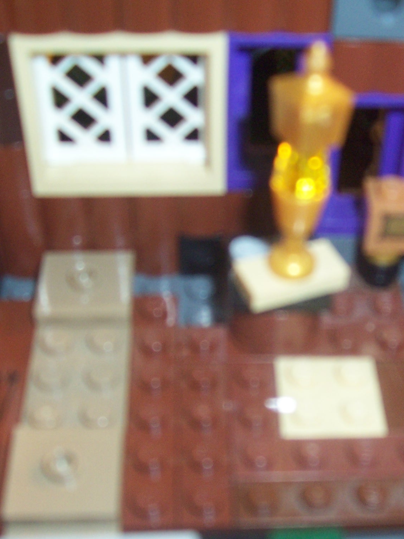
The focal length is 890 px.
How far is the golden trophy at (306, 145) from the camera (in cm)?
13.0
